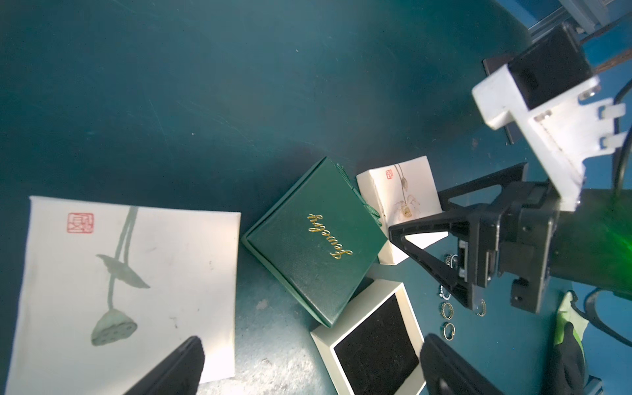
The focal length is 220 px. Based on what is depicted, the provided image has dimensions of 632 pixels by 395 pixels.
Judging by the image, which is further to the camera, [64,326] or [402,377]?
[402,377]

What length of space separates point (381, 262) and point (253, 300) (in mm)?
127

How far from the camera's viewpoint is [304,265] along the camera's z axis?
5.85 inches

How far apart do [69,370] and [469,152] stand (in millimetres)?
421

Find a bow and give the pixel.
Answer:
(358, 192)

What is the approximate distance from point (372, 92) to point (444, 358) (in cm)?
23.6

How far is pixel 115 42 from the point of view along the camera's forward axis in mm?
143

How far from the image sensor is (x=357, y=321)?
16.7cm

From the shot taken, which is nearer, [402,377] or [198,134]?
[198,134]

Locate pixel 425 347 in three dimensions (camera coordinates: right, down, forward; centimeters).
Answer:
(4.4, 5.1, 8.7)

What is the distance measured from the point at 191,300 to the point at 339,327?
0.107m

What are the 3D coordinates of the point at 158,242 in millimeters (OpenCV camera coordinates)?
(-78, 16, 112)

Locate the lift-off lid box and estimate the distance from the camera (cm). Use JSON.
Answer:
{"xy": [372, 342], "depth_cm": 18.1}

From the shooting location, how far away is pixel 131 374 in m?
0.102

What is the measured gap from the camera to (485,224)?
0.415 feet

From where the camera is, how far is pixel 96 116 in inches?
5.30

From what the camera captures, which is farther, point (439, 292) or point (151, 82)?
point (439, 292)

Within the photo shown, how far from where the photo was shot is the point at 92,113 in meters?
0.134

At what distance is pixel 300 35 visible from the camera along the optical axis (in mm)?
208
